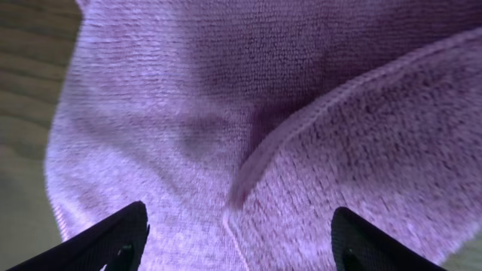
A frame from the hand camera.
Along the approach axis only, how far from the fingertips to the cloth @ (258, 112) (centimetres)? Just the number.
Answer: 3.6
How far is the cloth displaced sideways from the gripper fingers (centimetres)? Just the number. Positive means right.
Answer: 0.9
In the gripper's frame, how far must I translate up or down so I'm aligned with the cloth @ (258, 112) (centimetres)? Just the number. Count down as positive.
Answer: -3.3
